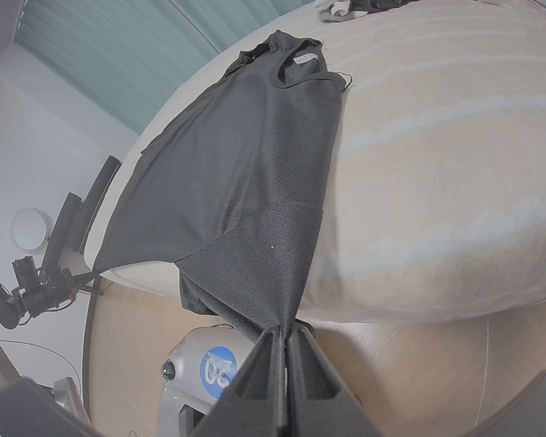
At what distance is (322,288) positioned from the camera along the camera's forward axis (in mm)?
111

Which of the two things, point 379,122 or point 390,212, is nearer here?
point 390,212

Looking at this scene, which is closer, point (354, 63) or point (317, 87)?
point (317, 87)

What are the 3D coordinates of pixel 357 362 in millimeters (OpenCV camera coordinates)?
(195, 334, 344)

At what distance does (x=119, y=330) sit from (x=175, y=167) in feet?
5.119

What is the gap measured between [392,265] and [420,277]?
0.67 inches

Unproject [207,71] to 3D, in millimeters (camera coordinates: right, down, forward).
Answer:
(-316, -707, 751)

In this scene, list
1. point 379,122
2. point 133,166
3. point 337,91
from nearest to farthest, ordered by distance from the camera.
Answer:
point 379,122
point 337,91
point 133,166

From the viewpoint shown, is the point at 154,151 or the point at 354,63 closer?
the point at 354,63

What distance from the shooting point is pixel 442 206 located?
0.074 m

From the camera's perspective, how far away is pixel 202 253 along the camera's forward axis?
0.148 metres

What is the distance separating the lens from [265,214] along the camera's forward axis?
0.367 ft

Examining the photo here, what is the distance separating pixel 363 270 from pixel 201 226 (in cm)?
14.0

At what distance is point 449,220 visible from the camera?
7.1 centimetres

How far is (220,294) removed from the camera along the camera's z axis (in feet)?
0.404

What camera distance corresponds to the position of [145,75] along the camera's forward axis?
4.680 ft

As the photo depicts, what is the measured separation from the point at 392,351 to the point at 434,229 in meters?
0.421

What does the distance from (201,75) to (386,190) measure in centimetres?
111.1

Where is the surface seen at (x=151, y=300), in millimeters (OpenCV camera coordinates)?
(-719, 469, 937)

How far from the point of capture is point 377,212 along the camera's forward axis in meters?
0.093

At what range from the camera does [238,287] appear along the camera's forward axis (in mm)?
114

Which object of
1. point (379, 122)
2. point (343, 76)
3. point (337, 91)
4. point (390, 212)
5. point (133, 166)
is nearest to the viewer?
point (390, 212)

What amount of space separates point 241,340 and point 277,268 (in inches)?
10.72
